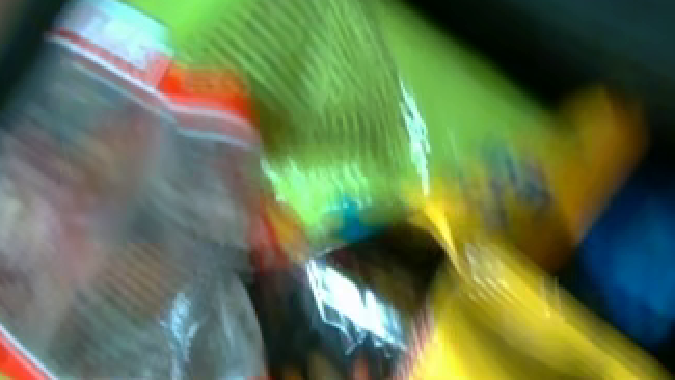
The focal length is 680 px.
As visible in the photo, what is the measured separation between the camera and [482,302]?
14.9 cm

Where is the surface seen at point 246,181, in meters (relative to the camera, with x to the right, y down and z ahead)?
(-0.020, -0.002, 0.147)

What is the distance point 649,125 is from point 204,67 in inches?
4.37

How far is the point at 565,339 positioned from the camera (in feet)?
0.494

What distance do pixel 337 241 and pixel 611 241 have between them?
0.079 meters

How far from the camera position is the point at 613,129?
0.173 meters

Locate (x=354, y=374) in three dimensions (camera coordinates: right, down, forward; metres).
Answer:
(0.004, 0.042, 0.153)

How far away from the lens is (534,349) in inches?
5.98

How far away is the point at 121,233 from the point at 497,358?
0.090 metres

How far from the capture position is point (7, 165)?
0.561ft

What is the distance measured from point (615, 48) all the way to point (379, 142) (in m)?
0.053

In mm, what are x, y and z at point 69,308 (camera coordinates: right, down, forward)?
(-65, 29, 161)

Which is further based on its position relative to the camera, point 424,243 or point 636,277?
point 636,277

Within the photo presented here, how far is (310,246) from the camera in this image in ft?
0.499

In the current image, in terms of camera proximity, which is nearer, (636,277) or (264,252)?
(264,252)

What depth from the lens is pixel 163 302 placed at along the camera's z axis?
15.3cm

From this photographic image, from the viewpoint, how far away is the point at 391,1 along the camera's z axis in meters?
0.154

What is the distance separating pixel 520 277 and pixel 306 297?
0.048 meters

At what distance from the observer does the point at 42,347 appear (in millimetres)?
163
